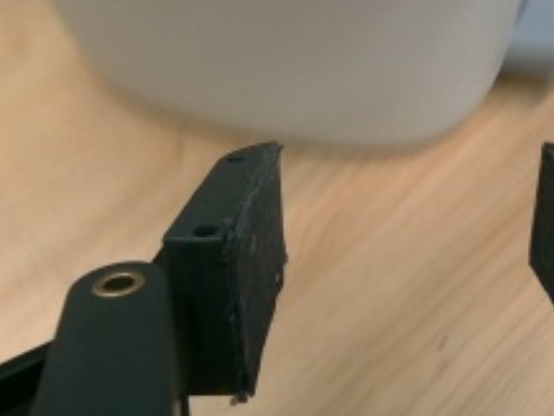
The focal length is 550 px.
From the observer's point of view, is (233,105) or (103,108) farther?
(103,108)

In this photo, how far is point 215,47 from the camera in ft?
0.594

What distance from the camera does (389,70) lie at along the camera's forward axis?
0.171 meters

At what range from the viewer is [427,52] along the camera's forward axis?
16.6cm

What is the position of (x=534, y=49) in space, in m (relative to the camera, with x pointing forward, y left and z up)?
(0.193, -0.096, 0.059)

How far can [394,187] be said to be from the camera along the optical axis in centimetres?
19.9

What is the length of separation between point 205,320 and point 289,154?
13.6 cm

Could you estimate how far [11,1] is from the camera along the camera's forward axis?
0.926ft

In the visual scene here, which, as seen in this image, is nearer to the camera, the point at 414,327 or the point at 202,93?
the point at 414,327

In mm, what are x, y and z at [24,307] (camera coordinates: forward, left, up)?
(192, 79, -32)

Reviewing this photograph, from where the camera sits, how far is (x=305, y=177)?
206mm

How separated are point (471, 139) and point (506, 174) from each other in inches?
0.81

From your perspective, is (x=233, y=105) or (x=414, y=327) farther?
(x=233, y=105)

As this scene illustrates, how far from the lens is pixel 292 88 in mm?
185

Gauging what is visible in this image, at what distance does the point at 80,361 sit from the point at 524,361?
0.139 meters

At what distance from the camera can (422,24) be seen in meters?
0.157

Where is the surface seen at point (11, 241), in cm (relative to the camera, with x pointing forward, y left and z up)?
(20.6, 8.9, -1.1)

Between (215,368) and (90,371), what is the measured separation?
0.025 meters

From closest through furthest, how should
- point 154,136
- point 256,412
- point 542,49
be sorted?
point 256,412 → point 542,49 → point 154,136

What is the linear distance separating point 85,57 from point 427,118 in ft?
0.442

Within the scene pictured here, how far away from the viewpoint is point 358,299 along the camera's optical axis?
0.585 feet

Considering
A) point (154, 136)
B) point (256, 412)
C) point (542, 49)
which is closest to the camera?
point (256, 412)

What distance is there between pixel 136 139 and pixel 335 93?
85 millimetres
